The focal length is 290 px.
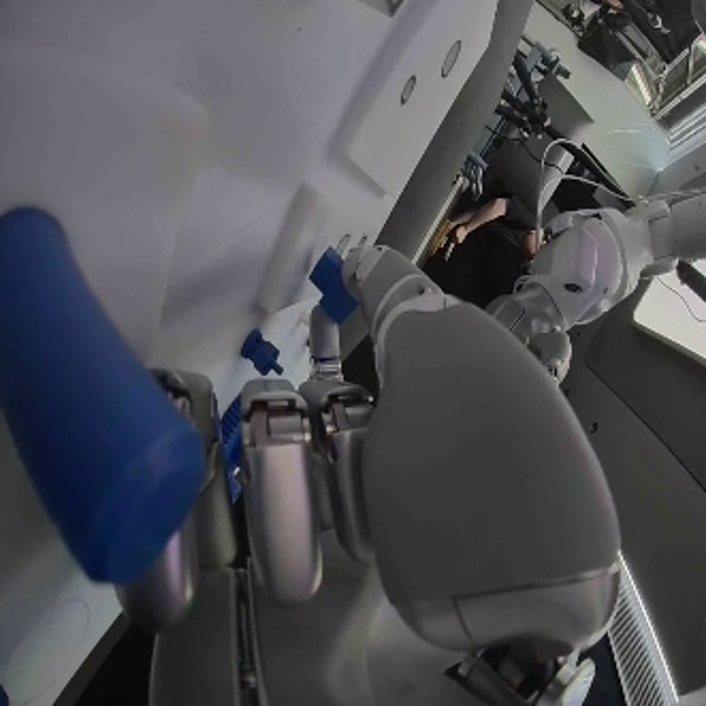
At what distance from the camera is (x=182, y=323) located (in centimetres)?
9.0

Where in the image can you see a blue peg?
(77, 391)

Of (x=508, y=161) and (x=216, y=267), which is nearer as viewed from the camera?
(x=216, y=267)

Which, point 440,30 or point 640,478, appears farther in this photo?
point 640,478

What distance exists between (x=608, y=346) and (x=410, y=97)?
279.1 cm

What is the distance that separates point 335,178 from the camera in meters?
0.131

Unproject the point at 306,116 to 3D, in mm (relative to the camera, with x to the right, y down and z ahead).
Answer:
(-18, -64, 86)

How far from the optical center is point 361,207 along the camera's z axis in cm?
17.2

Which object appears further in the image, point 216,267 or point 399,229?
point 399,229

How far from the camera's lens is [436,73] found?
13.3 centimetres

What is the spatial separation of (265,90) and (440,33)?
10.4cm

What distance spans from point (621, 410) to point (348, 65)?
245.5 centimetres

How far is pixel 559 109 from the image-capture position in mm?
959

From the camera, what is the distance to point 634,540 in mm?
1026

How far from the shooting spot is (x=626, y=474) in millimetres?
1279

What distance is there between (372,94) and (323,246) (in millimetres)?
66

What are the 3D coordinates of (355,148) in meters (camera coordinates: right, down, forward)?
(-0.001, -0.073, 0.116)

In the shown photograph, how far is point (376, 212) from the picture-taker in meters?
0.210
